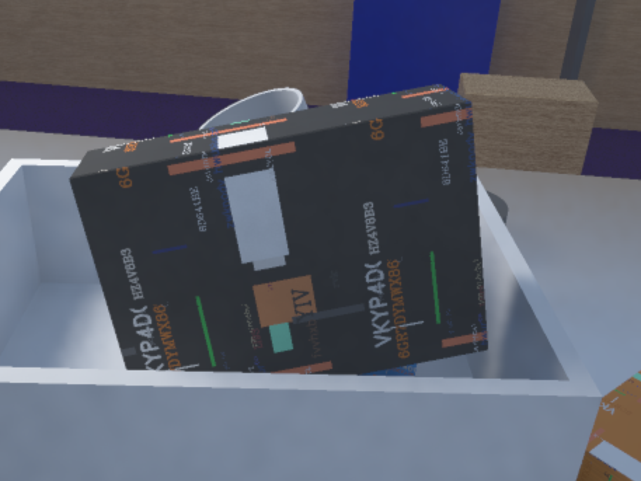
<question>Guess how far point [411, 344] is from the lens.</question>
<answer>0.447 m</answer>
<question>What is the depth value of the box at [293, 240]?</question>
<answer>0.413 m</answer>
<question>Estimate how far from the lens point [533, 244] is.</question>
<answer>0.792 m</answer>
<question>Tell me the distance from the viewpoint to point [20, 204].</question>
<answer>0.611 m</answer>
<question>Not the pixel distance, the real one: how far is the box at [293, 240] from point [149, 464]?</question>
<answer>0.148 m</answer>
